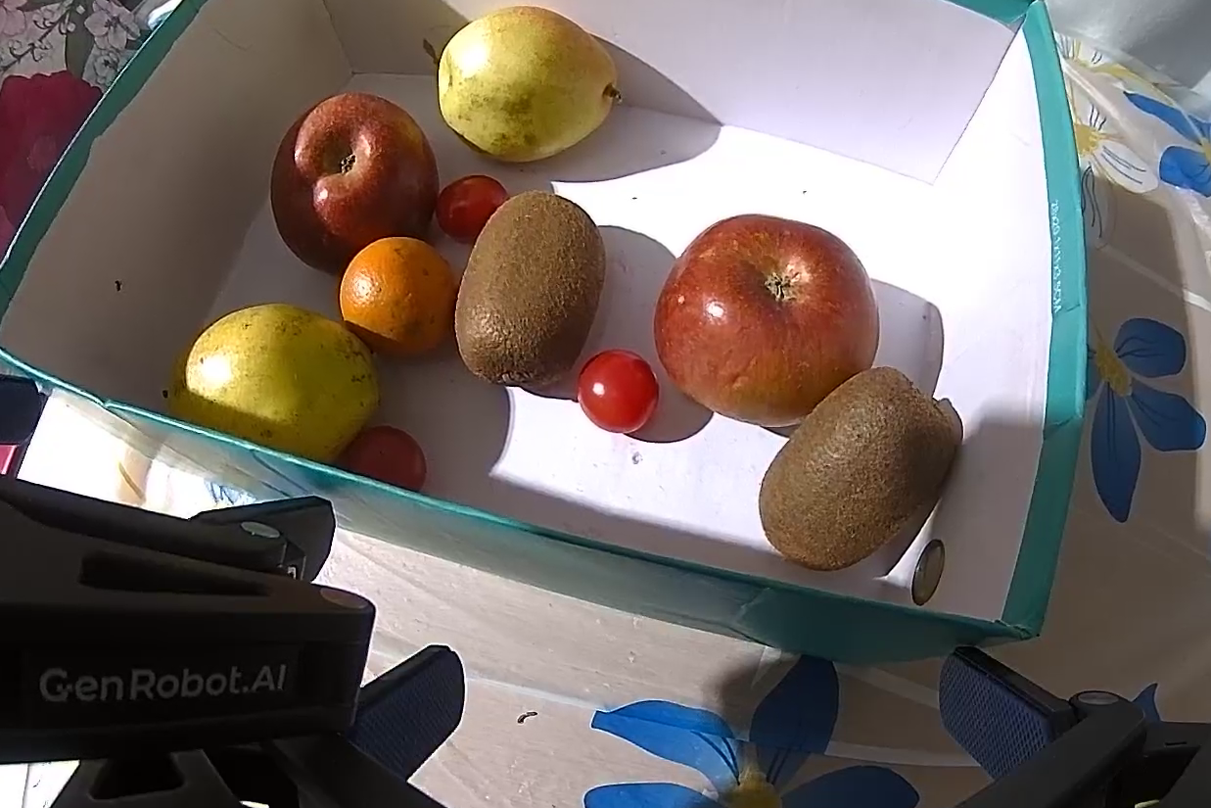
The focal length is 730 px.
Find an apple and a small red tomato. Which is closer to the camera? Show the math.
Apple: at (768, 316), depth: about 19.9 cm
Small red tomato: at (616, 379), depth: about 22.7 cm
Compare the depths: 19.9 < 22.7
Answer: apple
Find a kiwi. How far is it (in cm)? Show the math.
Location: (865, 462)
Edge pixels: (777, 550), (930, 397)
Span in the image = sqrt((930 - 777)^2 + (550 - 397)^2) = 216 px
Actual span: about 6.3 cm
Depth = focal length * actual span / span in the image = 730 * 6.3 / 216 = 21.3 cm
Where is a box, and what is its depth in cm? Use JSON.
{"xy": [865, 91], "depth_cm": 24.6}
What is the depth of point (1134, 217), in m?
0.293
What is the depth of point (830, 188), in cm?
28.0
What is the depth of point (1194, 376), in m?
0.273
